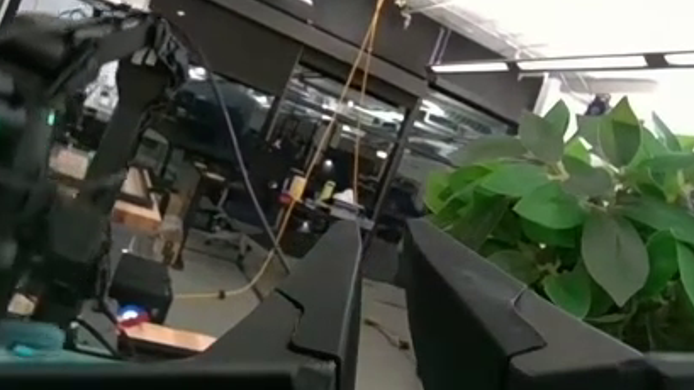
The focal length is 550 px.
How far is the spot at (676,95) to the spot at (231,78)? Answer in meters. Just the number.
3.37
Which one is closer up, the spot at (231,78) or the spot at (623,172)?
spot at (623,172)
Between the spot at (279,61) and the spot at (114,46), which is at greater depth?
spot at (279,61)
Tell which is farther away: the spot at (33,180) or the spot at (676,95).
spot at (676,95)
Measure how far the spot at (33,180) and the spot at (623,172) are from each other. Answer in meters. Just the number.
0.43
